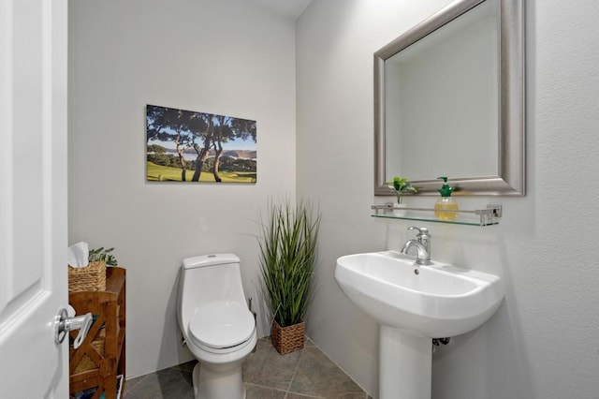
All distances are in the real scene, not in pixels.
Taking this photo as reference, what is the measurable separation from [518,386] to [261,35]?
2.63 meters

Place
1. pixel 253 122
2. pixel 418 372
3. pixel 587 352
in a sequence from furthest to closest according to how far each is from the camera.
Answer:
pixel 253 122
pixel 418 372
pixel 587 352

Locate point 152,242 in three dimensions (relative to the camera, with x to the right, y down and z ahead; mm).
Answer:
(-1007, 291, 1855)

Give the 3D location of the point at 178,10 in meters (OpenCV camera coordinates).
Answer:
(-0.86, -1.33, 1.92)

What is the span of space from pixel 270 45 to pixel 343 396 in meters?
2.60

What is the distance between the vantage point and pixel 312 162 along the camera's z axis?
217cm

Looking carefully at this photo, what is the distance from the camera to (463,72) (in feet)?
3.91

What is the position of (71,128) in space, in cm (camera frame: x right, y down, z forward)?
(-135, -42, 161)

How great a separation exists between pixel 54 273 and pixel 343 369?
5.85 feet

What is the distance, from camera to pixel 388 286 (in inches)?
36.8

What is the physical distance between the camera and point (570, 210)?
856 millimetres

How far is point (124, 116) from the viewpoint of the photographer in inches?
69.3

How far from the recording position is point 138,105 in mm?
1801

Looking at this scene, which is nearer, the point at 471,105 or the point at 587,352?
the point at 587,352

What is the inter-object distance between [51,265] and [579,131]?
4.80 feet

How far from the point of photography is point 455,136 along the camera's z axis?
4.03 ft

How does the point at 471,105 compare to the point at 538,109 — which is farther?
the point at 471,105

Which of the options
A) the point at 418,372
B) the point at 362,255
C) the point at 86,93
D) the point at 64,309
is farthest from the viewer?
the point at 86,93

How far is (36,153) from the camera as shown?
50cm

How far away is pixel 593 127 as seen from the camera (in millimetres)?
813

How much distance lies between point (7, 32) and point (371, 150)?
58.8 inches

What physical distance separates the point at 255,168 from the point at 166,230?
0.80m

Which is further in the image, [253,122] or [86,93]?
[253,122]
